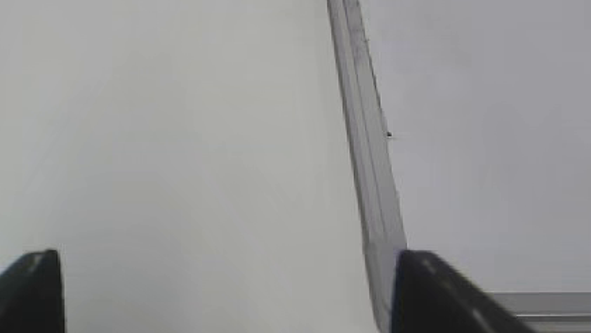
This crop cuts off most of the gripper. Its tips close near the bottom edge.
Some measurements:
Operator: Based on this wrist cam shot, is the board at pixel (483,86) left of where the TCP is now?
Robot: no
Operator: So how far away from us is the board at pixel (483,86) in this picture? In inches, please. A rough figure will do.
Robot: ~17 inches
